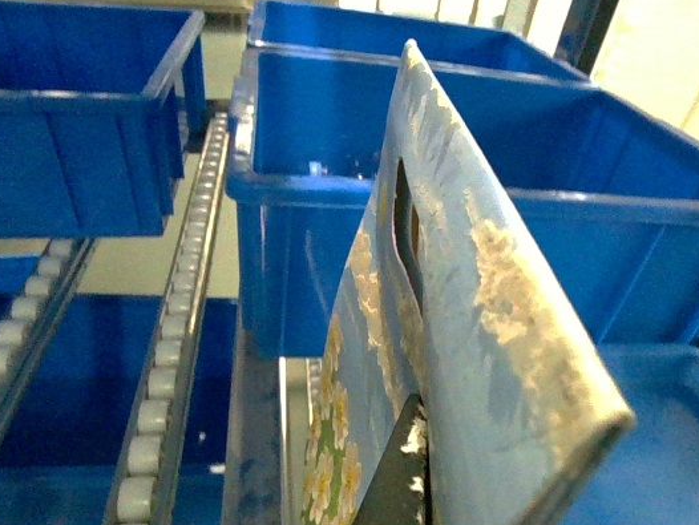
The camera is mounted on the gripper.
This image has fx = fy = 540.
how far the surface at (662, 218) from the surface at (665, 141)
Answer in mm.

215 millimetres

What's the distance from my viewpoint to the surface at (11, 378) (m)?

0.464 metres

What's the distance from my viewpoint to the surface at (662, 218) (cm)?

40.1 centimetres

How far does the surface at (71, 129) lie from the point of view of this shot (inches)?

21.3 inches

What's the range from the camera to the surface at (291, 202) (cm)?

34.6 centimetres

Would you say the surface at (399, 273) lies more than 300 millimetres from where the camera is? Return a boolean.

False

